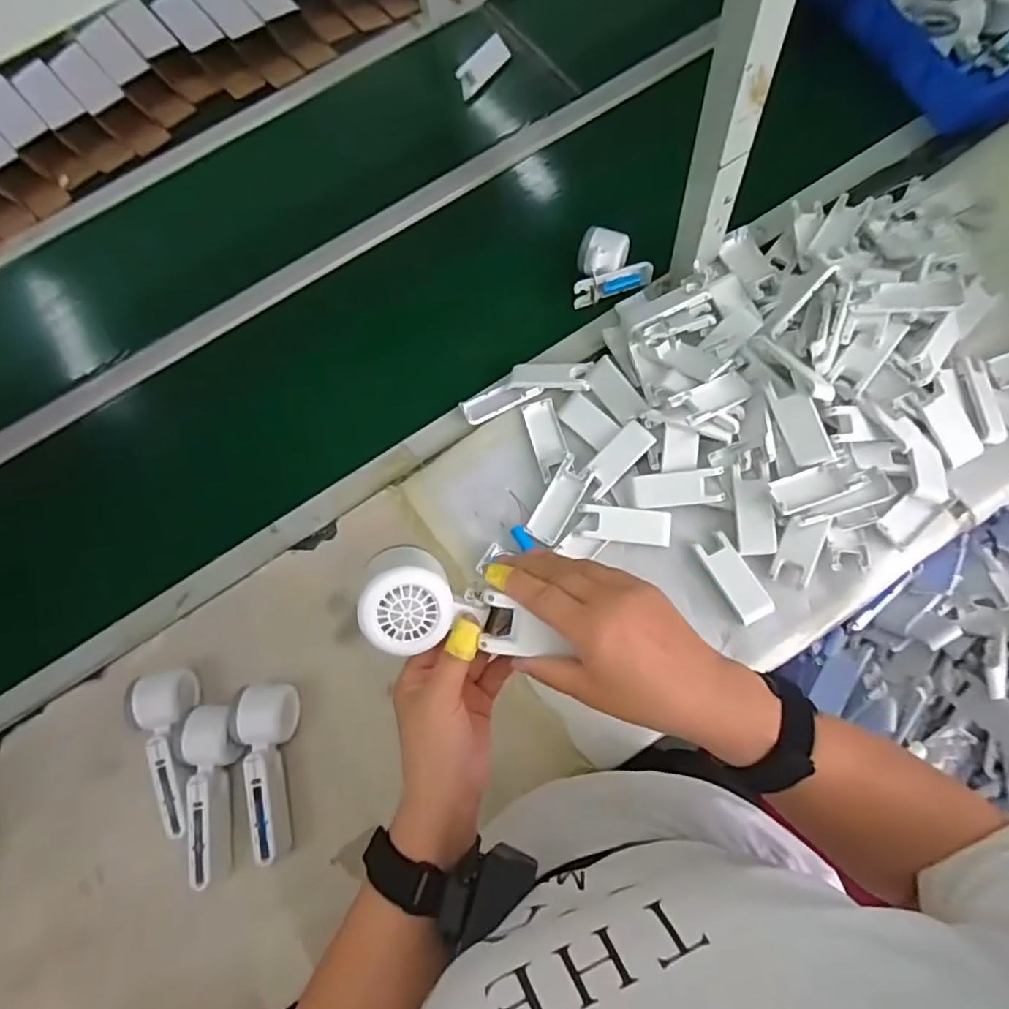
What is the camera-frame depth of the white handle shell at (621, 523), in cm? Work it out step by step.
Edges: (581, 510), (671, 519)
Actual size parallel to the image plane ~ 10.3 cm
Size in pixels = sqrt((671 - 581)**2 + (519 - 510)**2) = 90 px
Focal length ~ 580 px
Depth = focal length * actual size / size in pixels = 580 * 10.3 / 90 = 66.4 cm
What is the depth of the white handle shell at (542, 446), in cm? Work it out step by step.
Edges: (528, 403), (551, 479)
Actual size parallel to the image plane ~ 9.8 cm
Size in pixels = sqrt((551 - 528)**2 + (479 - 403)**2) = 79 px
Depth = focal length * actual size / size in pixels = 580 * 9.8 / 79 = 71.9 cm
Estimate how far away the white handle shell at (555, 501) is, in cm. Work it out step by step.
Edges: (585, 469), (542, 545)
Actual size parallel to the image plane ~ 10.1 cm
Size in pixels = sqrt((585 - 542)**2 + (545 - 469)**2) = 87 px
Depth = focal length * actual size / size in pixels = 580 * 10.1 / 87 = 67.3 cm
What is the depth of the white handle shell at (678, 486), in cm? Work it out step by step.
Edges: (630, 490), (721, 487)
Actual size parallel to the image plane ~ 10.3 cm
Size in pixels = sqrt((721 - 630)**2 + (490 - 487)**2) = 91 px
Depth = focal length * actual size / size in pixels = 580 * 10.3 / 91 = 65.6 cm
